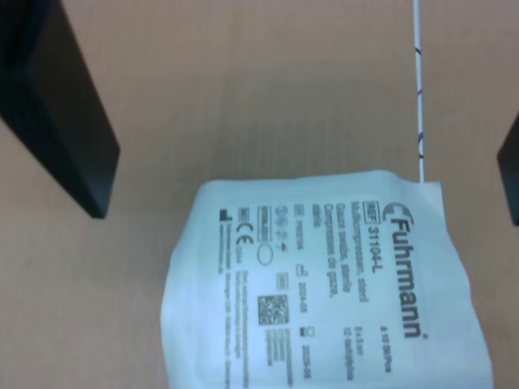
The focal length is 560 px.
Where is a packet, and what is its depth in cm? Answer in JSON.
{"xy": [328, 293], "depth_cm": 15.6}
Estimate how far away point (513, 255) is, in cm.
18.6
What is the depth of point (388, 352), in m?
0.151
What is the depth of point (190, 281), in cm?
16.0
